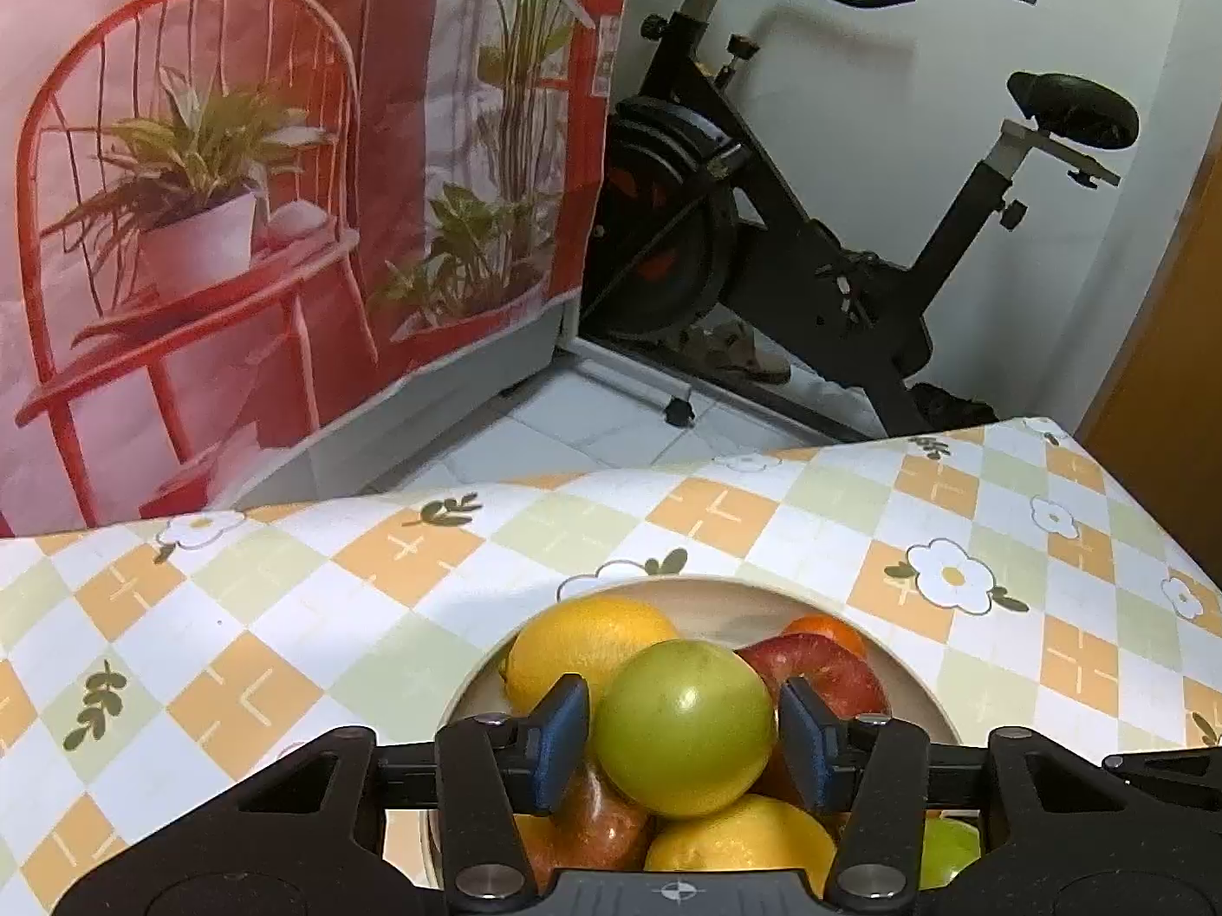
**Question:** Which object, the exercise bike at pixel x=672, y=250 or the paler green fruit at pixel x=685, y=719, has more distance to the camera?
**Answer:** the exercise bike

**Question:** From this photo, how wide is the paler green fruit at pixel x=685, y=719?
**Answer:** ~1.8 inches

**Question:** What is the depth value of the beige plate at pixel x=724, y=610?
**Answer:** ~10.6 inches

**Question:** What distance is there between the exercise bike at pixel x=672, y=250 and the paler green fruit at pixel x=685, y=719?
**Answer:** ~44.6 inches

